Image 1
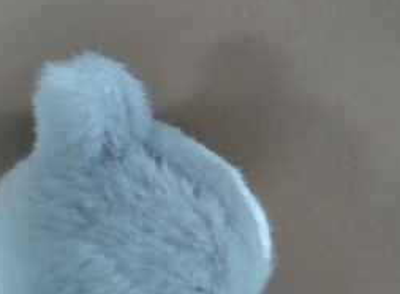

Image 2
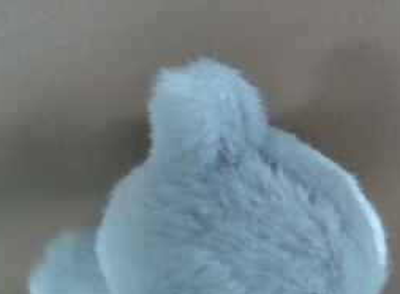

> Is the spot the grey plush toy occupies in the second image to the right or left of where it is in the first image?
right
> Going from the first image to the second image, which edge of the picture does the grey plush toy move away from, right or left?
left
